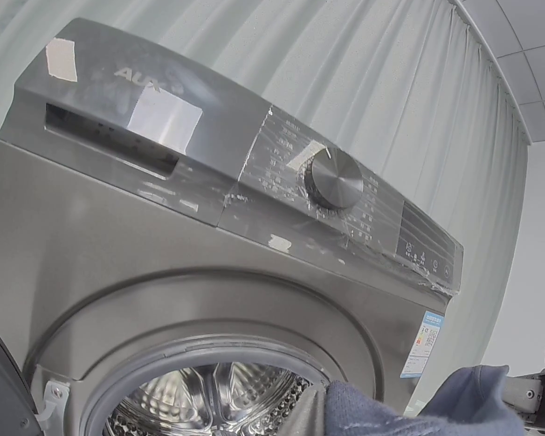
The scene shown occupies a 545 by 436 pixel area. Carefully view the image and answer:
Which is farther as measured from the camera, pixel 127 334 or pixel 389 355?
pixel 389 355

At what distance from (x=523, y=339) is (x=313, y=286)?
8.424ft

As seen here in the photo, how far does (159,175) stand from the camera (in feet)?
0.60

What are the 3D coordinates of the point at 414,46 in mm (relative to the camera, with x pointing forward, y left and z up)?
(1089, -730, 1005)

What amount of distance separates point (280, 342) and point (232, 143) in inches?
7.53

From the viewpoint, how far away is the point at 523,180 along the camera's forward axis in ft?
5.88

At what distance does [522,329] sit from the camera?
1289 millimetres

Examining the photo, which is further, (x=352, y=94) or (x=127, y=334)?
(x=352, y=94)

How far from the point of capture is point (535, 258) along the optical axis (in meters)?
1.45

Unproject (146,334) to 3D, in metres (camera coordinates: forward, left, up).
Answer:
(0.188, 0.113, -0.094)

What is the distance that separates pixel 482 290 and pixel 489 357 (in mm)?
832

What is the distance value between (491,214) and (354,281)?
195.7 cm

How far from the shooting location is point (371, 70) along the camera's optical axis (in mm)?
968

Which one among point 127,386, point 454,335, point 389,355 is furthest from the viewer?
point 454,335

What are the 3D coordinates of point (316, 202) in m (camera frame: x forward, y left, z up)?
(0.219, -0.039, 0.014)

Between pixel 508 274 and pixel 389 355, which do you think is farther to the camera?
pixel 508 274

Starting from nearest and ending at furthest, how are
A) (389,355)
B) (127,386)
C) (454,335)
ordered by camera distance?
(127,386) < (389,355) < (454,335)

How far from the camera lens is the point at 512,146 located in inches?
65.01

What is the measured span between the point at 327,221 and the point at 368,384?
235 mm

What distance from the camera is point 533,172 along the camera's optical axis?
177.5 centimetres

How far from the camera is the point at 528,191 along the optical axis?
69.14 inches

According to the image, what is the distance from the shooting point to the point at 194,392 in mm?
453

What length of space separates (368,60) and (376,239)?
1.08 meters
